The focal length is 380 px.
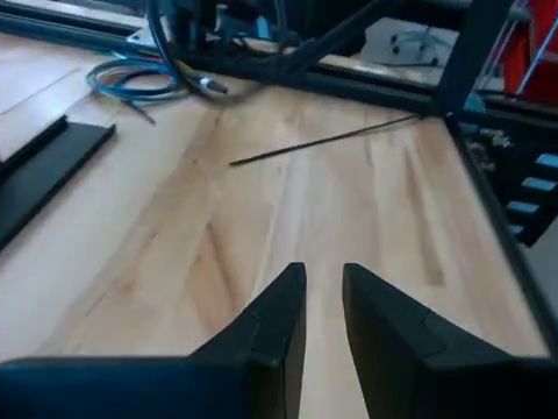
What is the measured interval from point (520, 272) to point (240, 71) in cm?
41.4

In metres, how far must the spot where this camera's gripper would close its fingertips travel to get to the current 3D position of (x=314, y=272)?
0.17

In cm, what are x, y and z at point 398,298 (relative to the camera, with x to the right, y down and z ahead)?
(2.5, 1.9, 7.9)

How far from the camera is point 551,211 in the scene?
1.855ft

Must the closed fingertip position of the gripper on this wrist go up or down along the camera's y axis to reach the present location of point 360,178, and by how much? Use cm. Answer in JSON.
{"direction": "up", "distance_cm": 5.1}

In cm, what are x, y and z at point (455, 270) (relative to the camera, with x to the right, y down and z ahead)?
(14.1, 4.9, 29.4)

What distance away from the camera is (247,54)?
541mm

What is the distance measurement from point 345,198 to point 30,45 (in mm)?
477

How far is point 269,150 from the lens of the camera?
0.40 metres

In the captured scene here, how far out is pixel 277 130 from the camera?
429mm

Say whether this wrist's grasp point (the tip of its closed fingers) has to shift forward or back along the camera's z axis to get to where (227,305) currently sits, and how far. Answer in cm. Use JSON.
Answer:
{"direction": "forward", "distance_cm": 13.4}

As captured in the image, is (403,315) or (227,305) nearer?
(403,315)

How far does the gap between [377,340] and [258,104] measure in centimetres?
43.2

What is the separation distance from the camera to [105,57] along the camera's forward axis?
51.9 cm

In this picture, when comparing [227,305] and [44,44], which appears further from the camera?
[44,44]

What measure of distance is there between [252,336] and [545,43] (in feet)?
7.80

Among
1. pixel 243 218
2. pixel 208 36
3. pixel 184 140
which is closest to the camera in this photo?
pixel 243 218

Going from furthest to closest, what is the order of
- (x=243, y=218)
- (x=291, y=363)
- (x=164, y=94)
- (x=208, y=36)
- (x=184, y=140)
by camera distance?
(x=208, y=36)
(x=164, y=94)
(x=184, y=140)
(x=243, y=218)
(x=291, y=363)

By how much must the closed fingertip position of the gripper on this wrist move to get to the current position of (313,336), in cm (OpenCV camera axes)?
(0.8, 5.9, 12.4)

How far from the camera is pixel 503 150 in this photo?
1.748ft

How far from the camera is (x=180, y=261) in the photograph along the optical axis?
10.45 inches

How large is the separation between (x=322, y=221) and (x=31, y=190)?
0.752ft

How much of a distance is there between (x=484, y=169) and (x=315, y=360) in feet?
1.53

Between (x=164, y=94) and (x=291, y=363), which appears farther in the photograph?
(x=164, y=94)

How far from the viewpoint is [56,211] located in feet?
0.94

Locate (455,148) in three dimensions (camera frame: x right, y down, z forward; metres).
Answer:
(0.220, -0.076, 0.462)

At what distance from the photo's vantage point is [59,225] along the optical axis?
0.28 m
